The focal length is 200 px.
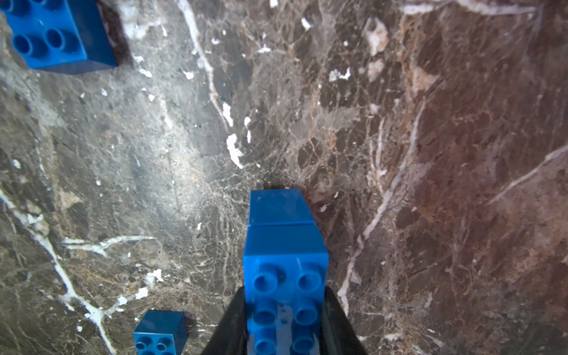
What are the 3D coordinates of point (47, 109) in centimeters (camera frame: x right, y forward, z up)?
(-14.5, 12.3, 4.2)

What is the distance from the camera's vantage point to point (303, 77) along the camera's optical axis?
11.7cm

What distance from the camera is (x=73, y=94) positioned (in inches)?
4.74

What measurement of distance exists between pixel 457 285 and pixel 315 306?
162mm

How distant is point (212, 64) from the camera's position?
115 millimetres

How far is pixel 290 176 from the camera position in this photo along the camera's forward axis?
0.445 feet

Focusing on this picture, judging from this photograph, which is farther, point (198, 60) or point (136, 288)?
point (136, 288)

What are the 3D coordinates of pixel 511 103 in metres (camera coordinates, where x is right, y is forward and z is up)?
(0.140, 0.120, 0.044)

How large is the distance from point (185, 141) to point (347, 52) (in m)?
0.110

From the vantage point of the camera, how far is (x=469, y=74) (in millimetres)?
116

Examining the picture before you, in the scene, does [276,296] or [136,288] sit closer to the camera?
[276,296]

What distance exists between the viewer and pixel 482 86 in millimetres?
118

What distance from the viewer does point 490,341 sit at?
184 mm

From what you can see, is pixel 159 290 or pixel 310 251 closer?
pixel 310 251

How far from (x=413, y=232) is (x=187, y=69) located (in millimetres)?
184

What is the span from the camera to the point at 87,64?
106 millimetres

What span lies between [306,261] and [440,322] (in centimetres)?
19.0
